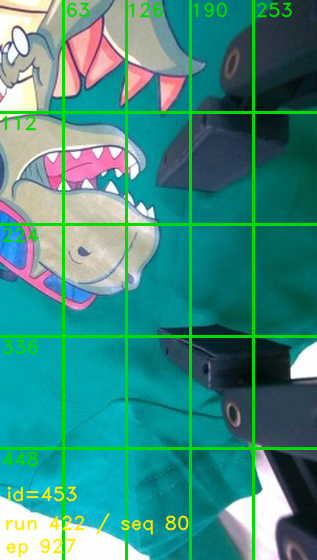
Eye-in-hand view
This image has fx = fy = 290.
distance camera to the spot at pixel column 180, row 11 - 4 inches.
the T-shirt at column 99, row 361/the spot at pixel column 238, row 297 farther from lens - The T-shirt at column 99, row 361.
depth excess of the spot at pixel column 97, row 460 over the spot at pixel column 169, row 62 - 2 inches.
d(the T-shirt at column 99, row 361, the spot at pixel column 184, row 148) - 4 inches.
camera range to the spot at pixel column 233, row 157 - 3 inches.
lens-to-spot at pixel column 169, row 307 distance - 5 inches.
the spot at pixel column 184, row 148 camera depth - 3 inches.
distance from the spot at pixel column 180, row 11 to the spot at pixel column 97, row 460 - 8 inches.
